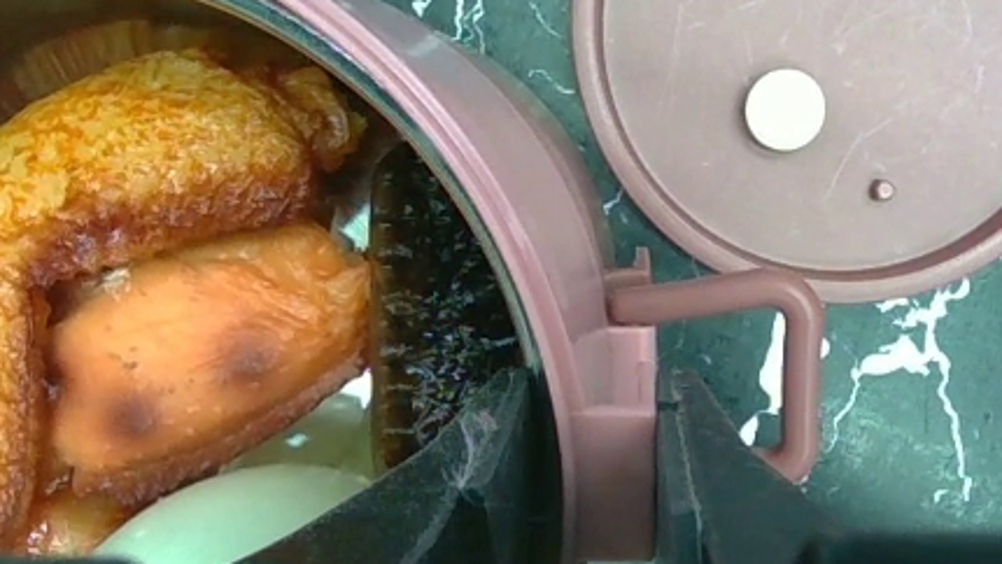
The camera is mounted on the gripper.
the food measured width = 3.5 centimetres
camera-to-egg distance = 15.9 centimetres
